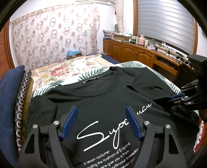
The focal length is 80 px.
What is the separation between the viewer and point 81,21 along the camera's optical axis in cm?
131.6

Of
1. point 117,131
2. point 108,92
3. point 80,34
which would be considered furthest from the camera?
point 80,34

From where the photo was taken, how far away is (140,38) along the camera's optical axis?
1.25m

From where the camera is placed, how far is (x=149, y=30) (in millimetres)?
1133

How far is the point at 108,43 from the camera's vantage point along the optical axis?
175.5cm

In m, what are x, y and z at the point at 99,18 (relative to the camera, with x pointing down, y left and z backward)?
(-1.691, 0.050, -1.437)

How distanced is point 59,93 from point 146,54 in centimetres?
132.5

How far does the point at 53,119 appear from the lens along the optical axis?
0.466ft

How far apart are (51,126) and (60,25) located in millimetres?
1926

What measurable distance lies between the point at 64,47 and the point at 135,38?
1596mm

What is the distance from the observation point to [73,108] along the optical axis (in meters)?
0.11

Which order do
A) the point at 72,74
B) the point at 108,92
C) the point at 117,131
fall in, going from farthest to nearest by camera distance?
the point at 72,74 > the point at 108,92 > the point at 117,131

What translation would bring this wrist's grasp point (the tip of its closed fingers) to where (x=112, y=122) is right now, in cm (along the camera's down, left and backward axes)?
(4.0, -2.2, -2.3)

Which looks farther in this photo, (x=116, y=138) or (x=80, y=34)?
(x=80, y=34)

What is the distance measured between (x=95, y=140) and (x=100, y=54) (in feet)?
4.74

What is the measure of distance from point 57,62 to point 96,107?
184.0 centimetres

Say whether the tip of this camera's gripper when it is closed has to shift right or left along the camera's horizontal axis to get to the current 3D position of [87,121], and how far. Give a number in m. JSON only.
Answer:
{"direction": "left", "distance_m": 0.030}

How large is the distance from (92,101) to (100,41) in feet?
6.80

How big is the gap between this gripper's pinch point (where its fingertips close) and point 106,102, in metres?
0.07

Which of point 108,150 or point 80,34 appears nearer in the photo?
point 108,150

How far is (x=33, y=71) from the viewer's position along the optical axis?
2.919 ft

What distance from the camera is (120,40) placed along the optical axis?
1452mm

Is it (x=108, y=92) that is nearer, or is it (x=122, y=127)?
(x=122, y=127)

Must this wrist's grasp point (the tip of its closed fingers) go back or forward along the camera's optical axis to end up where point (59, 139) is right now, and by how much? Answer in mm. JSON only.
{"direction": "back", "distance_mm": 81}

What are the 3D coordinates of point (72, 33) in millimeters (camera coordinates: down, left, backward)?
(-1182, 658, -1413)

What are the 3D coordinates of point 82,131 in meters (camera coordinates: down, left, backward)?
(0.088, 0.037, -0.136)

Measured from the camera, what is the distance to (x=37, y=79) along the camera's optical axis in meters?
0.75
